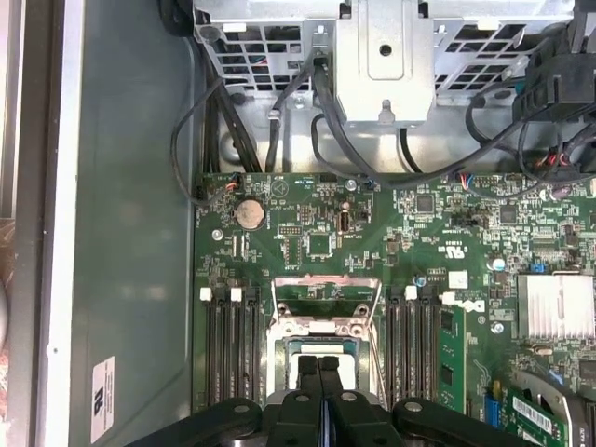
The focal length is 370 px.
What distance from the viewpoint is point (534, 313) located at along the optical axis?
243mm

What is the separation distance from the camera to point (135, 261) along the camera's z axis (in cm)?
17.6

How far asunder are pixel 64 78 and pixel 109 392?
0.123 m

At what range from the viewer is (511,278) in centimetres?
25.4

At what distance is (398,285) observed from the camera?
10.08 inches

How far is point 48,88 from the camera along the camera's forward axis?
11.7 cm

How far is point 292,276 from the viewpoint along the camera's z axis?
0.850 ft

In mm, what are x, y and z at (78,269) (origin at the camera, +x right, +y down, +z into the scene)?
(-71, 14, 119)

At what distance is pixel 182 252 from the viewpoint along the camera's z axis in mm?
246

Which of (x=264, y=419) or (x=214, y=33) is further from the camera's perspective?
(x=214, y=33)

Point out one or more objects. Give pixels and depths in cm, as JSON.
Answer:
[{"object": "drive cage", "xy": [391, 64], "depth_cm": 18.2}, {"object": "cover", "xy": [327, 277], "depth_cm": 25.8}]

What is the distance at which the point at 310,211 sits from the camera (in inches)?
10.29

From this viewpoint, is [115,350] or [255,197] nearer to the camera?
[115,350]

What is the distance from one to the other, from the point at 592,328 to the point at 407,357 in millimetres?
124

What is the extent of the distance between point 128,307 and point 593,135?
0.982 feet

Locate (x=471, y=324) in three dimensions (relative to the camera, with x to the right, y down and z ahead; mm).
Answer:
(122, 67, 254)

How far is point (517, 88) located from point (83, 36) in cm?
25.9

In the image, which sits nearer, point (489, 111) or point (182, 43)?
point (182, 43)
